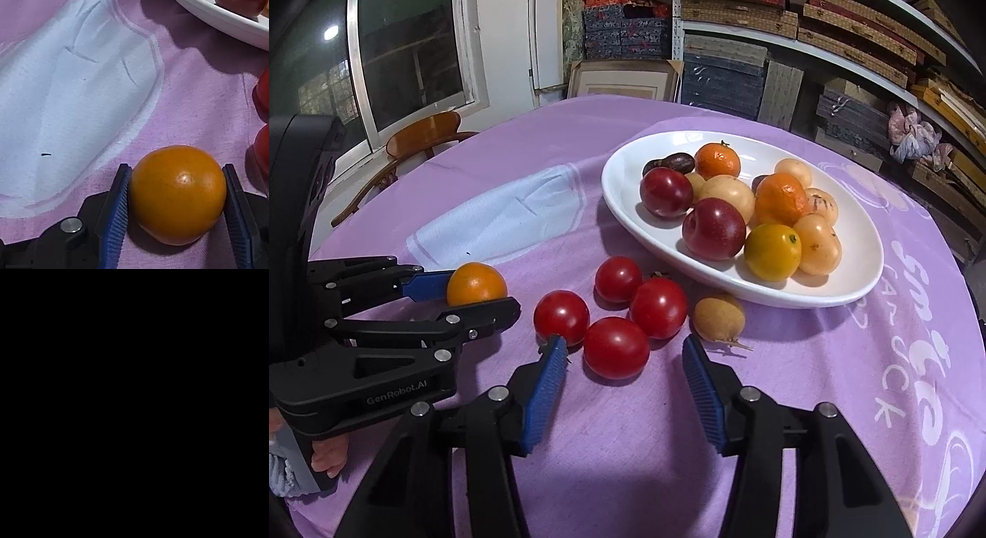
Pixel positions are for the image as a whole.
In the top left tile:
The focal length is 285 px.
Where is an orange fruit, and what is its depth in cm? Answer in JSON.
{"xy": [178, 195], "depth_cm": 9.5}
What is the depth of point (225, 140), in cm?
14.8
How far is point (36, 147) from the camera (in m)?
0.13
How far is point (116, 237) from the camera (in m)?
0.09
